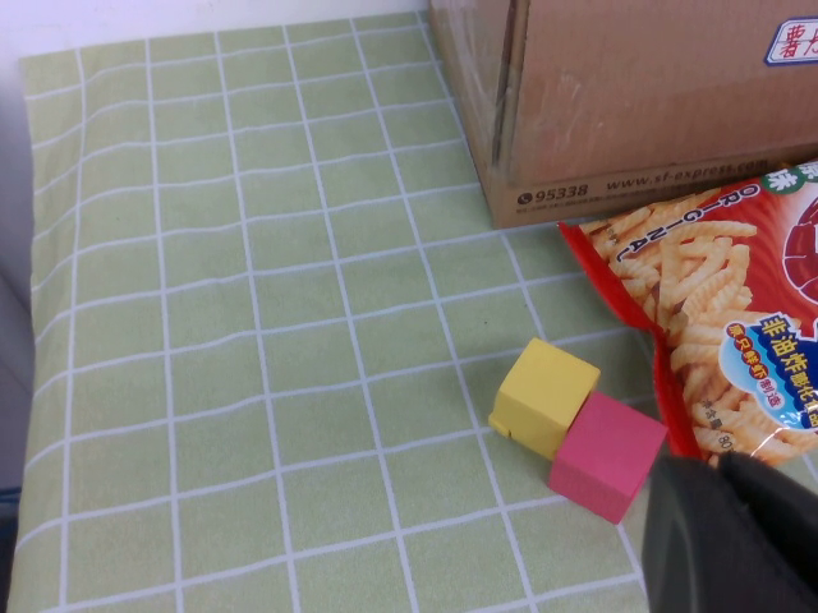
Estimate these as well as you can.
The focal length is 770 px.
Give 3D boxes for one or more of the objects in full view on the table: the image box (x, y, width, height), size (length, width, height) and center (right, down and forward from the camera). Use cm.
yellow block: [488, 338, 113, 122], [3.8, 3.4, 3.5], [6.2, 4.5, 35.9] cm

